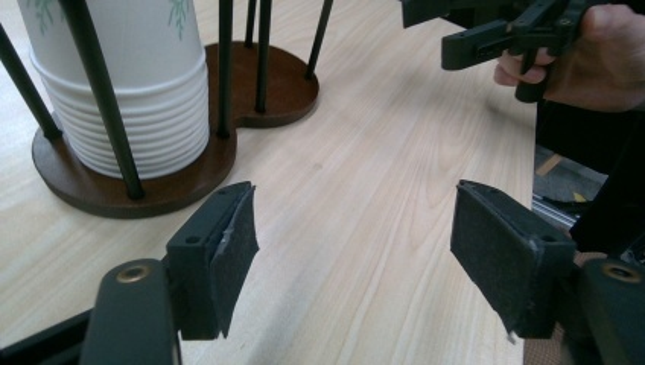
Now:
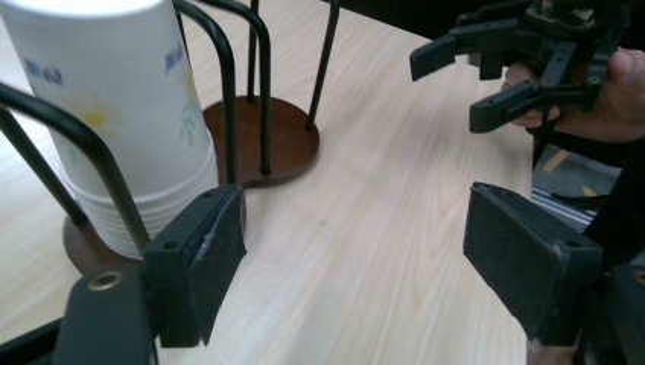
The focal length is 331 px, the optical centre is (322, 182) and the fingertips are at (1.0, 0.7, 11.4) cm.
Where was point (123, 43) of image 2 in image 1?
out of view
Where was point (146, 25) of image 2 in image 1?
out of view
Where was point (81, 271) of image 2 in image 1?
[52, 188]
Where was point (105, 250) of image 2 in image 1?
[78, 165]
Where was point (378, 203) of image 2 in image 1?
[376, 153]
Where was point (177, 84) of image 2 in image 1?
out of view
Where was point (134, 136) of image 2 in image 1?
[115, 3]
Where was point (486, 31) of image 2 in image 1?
out of view
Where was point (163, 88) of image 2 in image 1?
out of view
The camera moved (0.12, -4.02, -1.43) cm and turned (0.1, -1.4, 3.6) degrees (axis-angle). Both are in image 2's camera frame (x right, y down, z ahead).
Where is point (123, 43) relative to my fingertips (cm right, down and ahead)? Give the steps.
Same point in image 1: out of view, so can't triangulate
Estimated depth ≈ 11.1 cm
Right of the camera = (x − centre x) × depth / focal length = (123 − 322) × 11.1 / 331 = -6.7 cm
Down from the camera = (y − centre y) × depth / focal length = (43 − 182) × 11.1 / 331 = -4.7 cm
Offset = (right, down, depth) − fingertips = (-6.7, -4.7, 11.1) − (1.0, 0.7, 11.4) = (-7.7, -5.4, -0.3) cm
Is that point where the fingertips would close? no
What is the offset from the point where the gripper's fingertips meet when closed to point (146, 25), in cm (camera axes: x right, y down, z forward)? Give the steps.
Same point in image 1: out of view, so can't triangulate
Estimated depth ≈ 11.4 cm
Right of the camera = (x − centre x) × depth / focal length = (146 − 322) × 11.4 / 331 = -6.1 cm
Down from the camera = (y − centre y) × depth / focal length = (25 − 182) × 11.4 / 331 = -5.4 cm
Offset = (right, down, depth) − fingertips = (-6.1, -5.4, 11.4) − (1.0, 0.7, 11.4) = (-7.1, -6.1, 0.0) cm
Is that point where the fingertips would close? no
